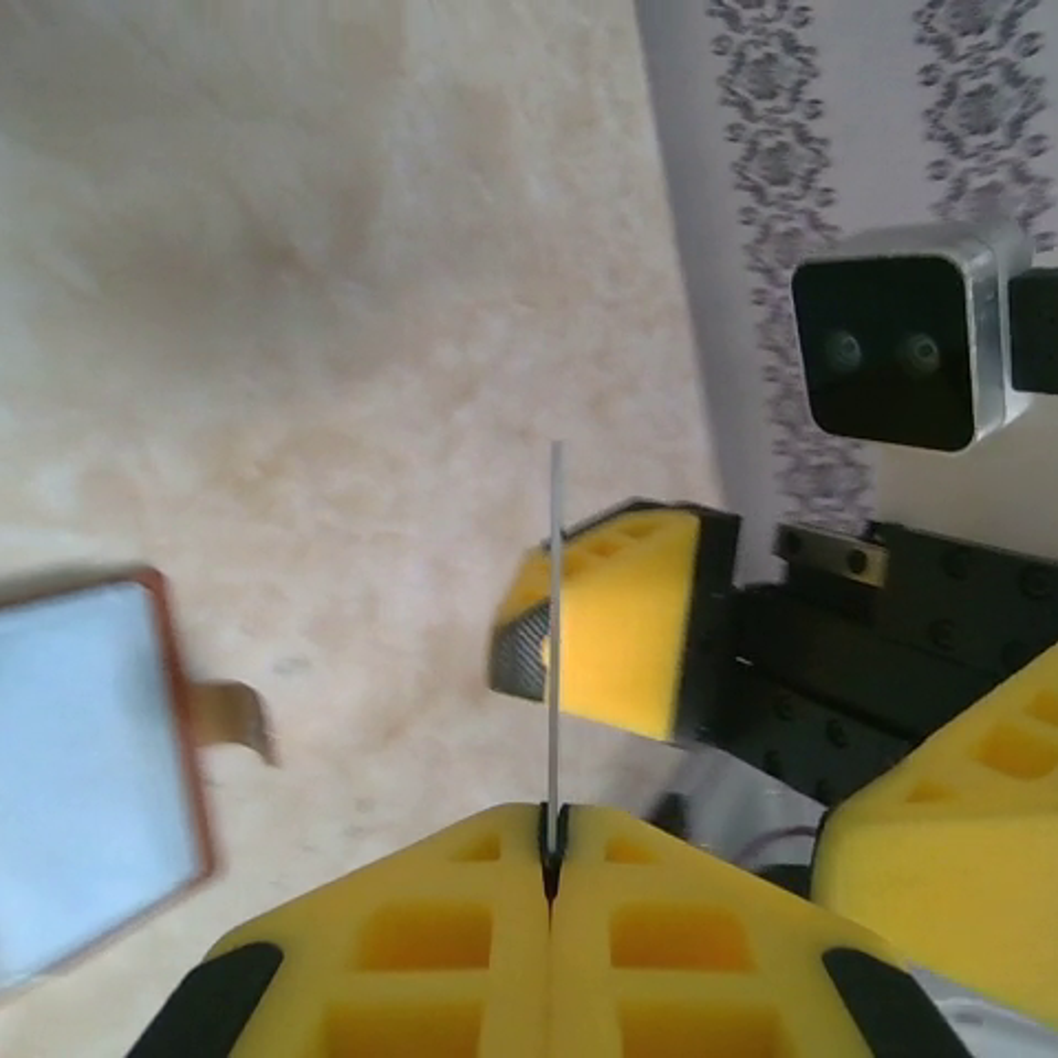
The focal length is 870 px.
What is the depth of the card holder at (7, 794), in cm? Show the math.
Real size ≈ 10.6 cm
Edge pixels: (34, 578), (34, 977)
Size in the image = 977 - 578 = 399 px
Distance from the camera = focal length · real size / size in the image = 870 · 10.6 / 399 = 23.1 cm
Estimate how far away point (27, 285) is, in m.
0.243
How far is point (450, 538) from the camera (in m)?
0.400
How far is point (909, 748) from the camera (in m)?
0.185
